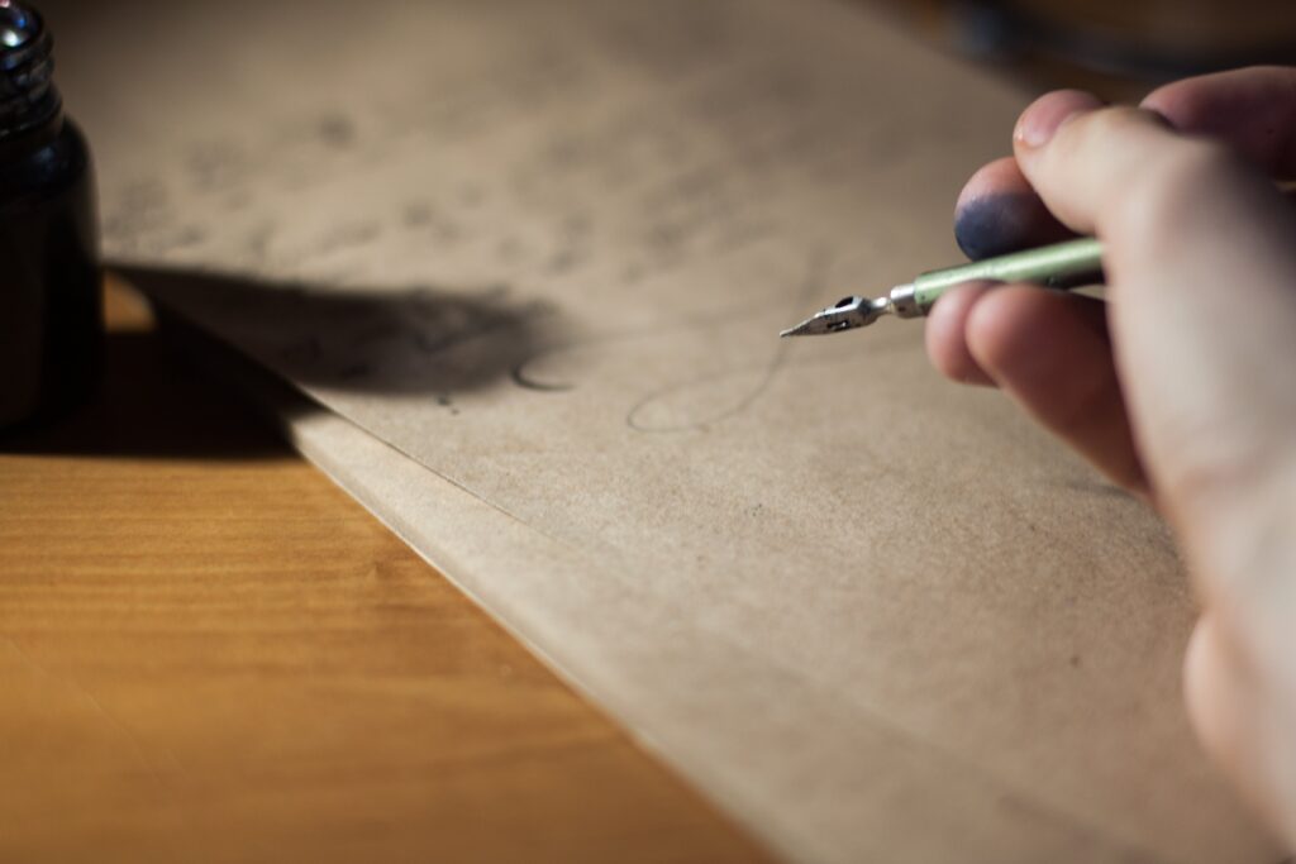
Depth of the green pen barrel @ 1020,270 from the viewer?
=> 439 mm.
